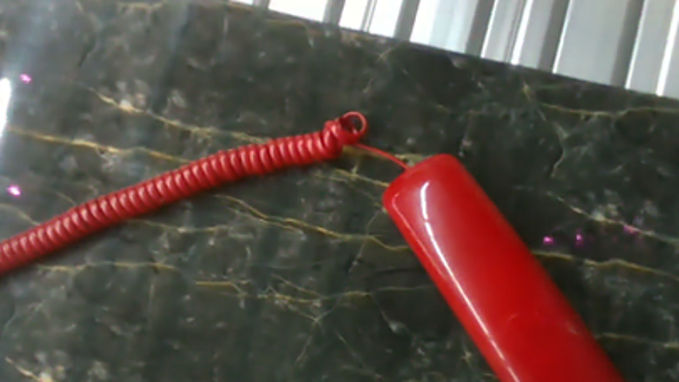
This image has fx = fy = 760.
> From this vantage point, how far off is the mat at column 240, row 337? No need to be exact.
0.39 meters
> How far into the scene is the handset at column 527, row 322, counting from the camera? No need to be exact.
0.35 meters
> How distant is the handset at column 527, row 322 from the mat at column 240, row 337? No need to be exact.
0.15 meters
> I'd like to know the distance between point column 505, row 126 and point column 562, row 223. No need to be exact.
0.06 meters
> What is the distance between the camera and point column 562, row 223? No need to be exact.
0.40 meters
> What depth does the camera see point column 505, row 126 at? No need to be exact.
0.41 meters
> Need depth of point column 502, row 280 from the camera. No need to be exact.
0.36 meters
